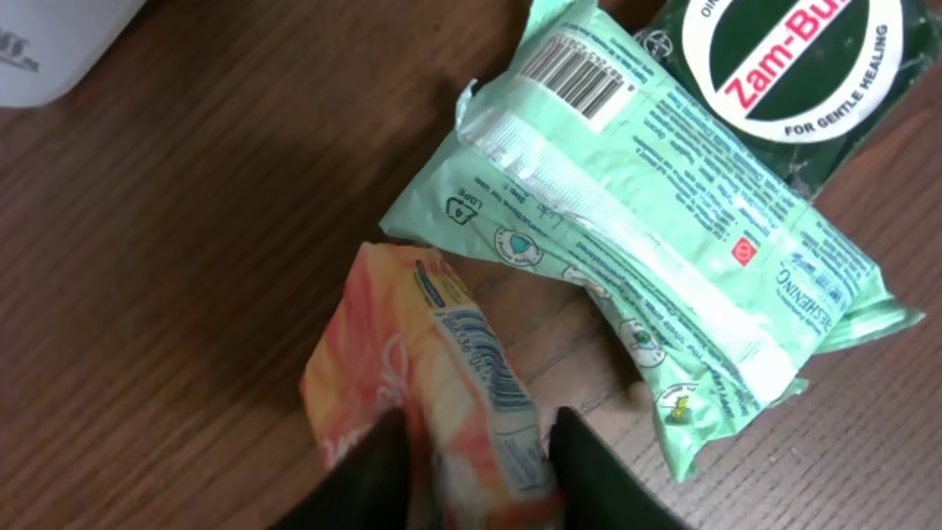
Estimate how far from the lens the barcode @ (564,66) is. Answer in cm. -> 11.2 cm
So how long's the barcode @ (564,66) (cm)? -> 2.1 cm
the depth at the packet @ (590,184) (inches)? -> 4.3 in
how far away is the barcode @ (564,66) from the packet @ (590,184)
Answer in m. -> 0.029 m
